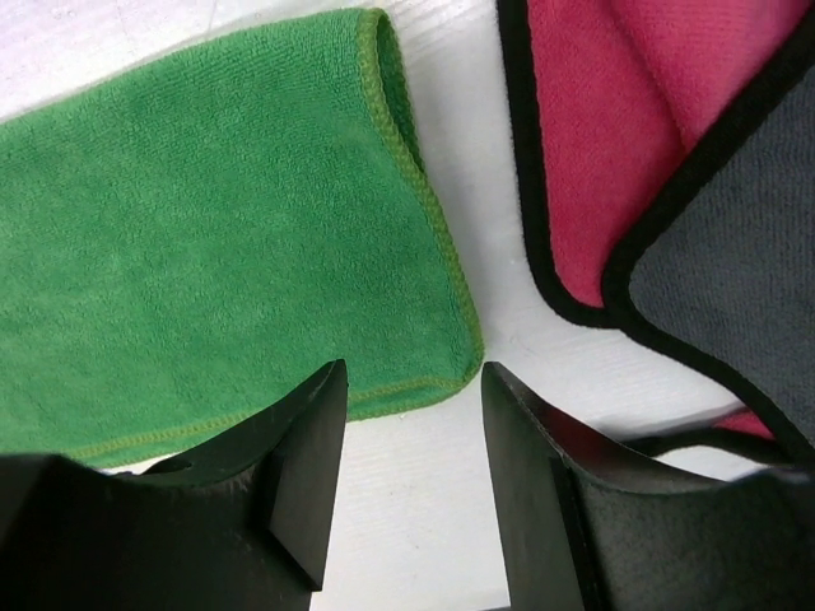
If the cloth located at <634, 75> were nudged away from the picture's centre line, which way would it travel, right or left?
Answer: right
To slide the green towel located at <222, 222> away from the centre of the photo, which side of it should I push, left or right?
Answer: right
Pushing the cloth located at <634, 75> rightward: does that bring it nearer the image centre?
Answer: no
